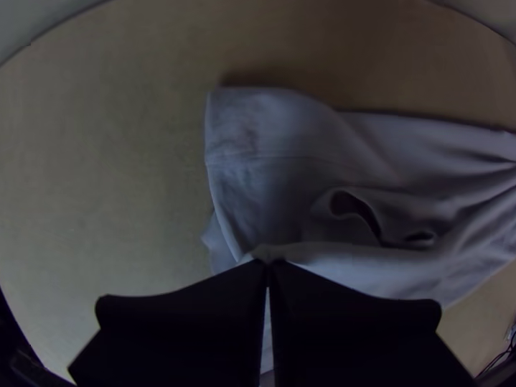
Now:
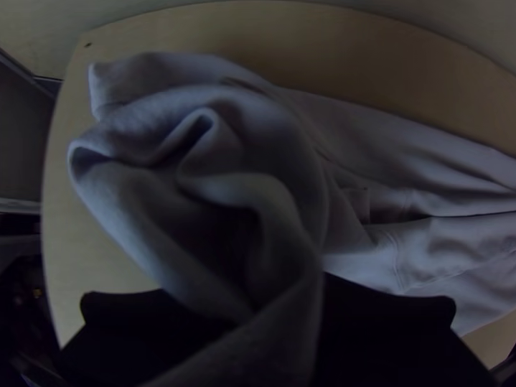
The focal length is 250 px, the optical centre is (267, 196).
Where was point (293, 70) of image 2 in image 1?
[121, 85]
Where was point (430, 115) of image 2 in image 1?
[305, 89]
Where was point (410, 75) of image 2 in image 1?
[278, 39]
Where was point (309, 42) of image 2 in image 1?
[140, 39]
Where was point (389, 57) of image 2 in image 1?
[246, 22]
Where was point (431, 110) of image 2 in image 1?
[308, 81]
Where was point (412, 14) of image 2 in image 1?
out of view
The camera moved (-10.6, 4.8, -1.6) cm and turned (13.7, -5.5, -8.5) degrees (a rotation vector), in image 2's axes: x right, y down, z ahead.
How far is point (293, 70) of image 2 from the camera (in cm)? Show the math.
Same point in image 1: (121, 85)
Lens distortion: too large to triangulate
Depth by eye: about 19.3 cm
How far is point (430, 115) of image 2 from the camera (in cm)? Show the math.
Same point in image 1: (305, 89)
Lens distortion: too large to triangulate
Depth by eye: about 19.7 cm
